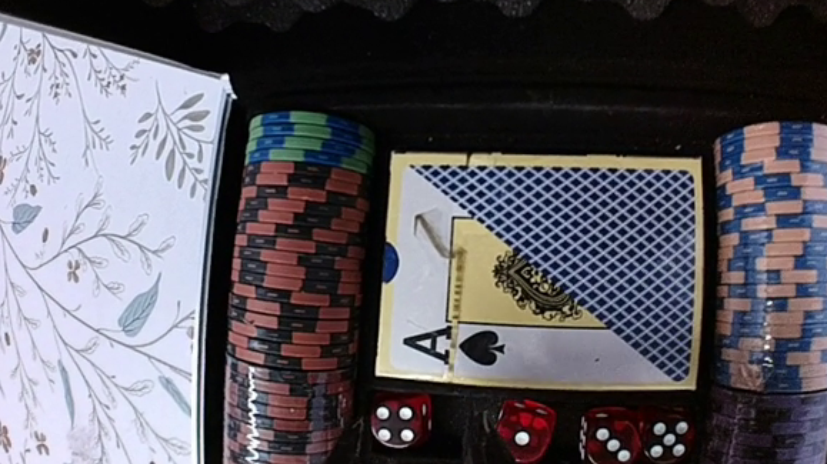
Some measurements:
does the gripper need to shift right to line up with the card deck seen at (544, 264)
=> yes
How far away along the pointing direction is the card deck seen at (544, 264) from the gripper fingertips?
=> approx. 42 millimeters
